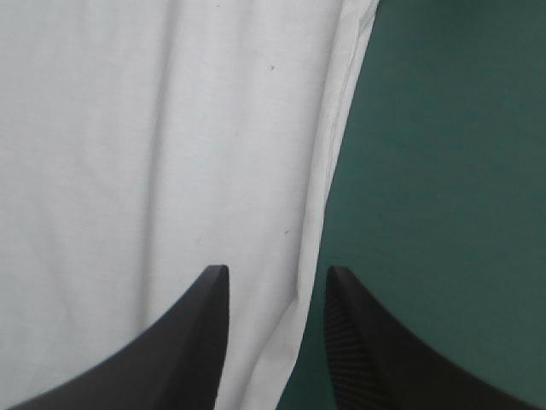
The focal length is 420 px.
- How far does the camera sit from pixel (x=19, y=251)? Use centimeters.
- Around 26 centimeters
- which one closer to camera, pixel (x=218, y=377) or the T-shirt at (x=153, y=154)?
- Pixel (x=218, y=377)
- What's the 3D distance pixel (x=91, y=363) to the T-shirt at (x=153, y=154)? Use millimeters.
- Around 129 millimeters
